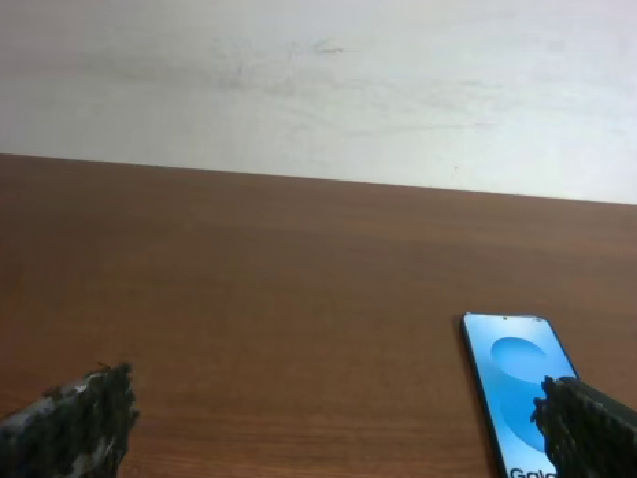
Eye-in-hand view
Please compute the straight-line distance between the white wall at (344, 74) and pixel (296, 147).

Close to 11.6 cm.

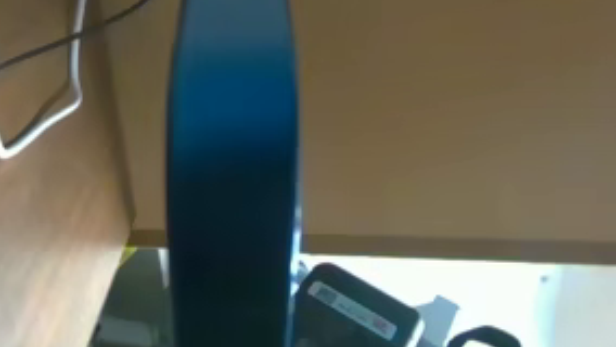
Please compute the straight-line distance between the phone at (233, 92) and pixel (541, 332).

Close to 324.4 cm.

